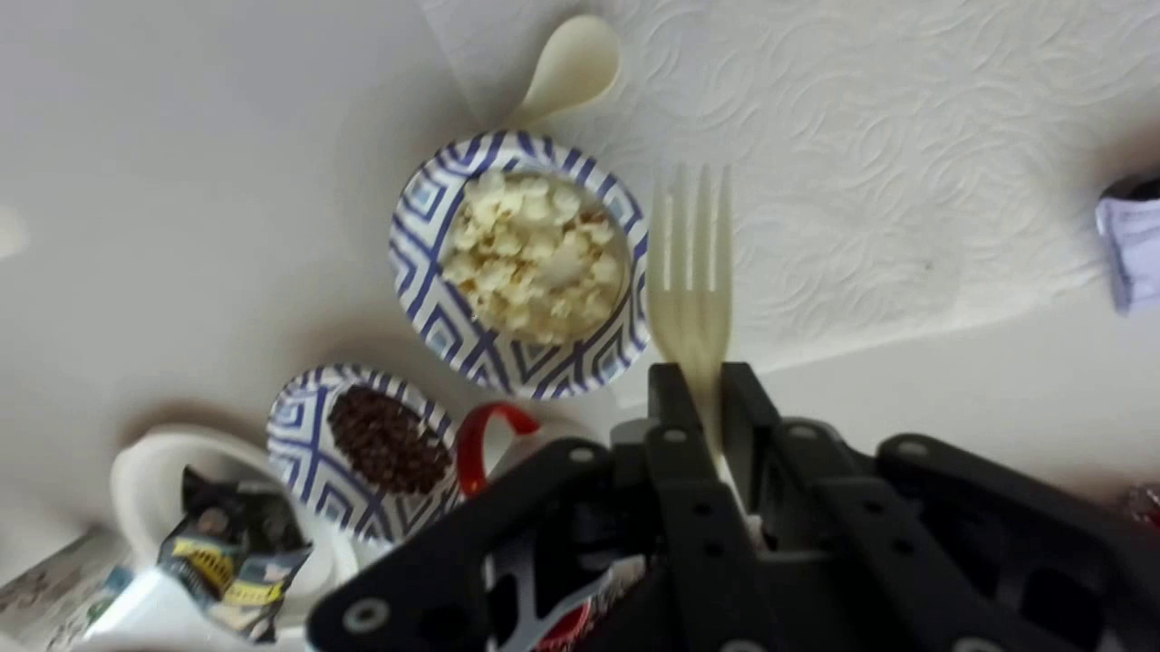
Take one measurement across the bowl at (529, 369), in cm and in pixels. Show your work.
Physical size ≈ 14.4 cm
Edges: (515, 131), (520, 395)
Size in the image = √((520 − 515)² + (395 − 131)²) = 264 px
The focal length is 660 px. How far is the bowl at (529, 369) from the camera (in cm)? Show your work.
Distance = focal length × physical size / size in the image = 660 × 14.4 / 264 = 36.0 cm
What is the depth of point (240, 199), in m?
0.41
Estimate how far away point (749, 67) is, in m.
0.31
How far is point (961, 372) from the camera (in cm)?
34.8
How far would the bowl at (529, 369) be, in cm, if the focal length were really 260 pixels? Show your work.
Distance = focal length × physical size / size in the image = 260 × 14.4 / 264 = 14.2 cm
